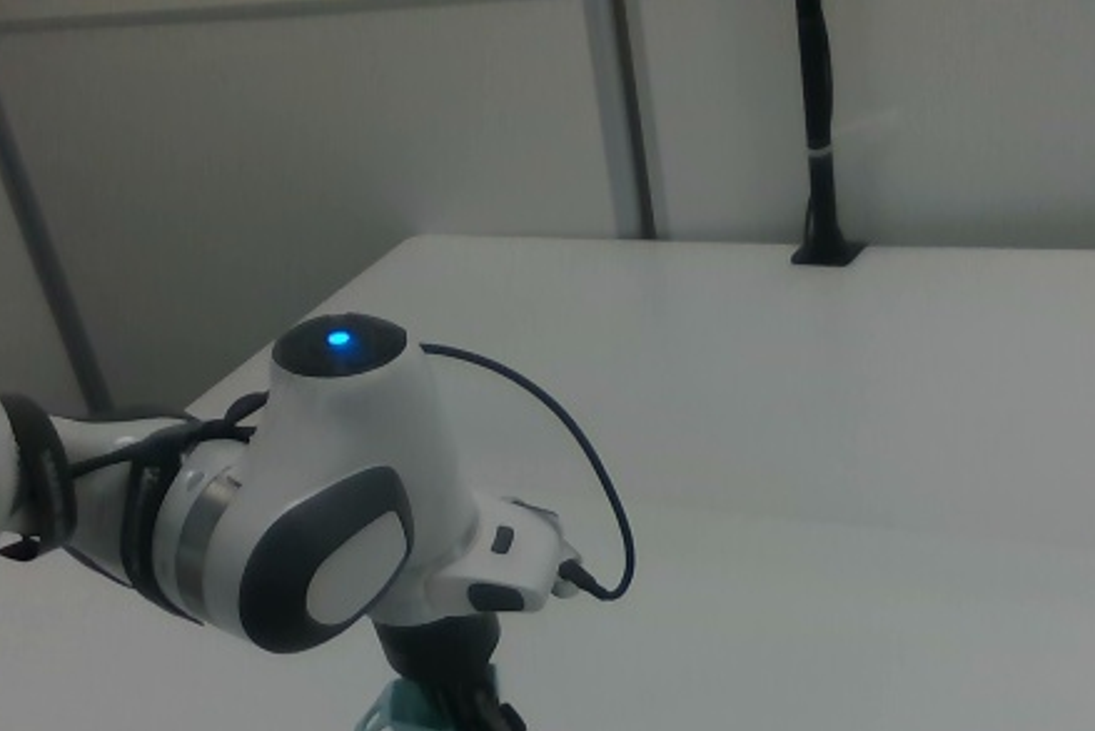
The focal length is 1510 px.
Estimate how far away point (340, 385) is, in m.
0.755
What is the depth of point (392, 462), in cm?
78.6
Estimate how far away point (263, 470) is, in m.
0.752
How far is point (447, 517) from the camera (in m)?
0.840
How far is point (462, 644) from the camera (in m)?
0.903
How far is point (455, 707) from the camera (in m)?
0.957
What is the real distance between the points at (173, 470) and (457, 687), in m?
0.235
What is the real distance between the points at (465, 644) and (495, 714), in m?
0.055
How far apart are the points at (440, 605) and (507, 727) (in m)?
0.109
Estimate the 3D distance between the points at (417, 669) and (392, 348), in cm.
22.1
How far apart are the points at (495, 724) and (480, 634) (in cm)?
6.0
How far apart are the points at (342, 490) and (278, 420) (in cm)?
4.7
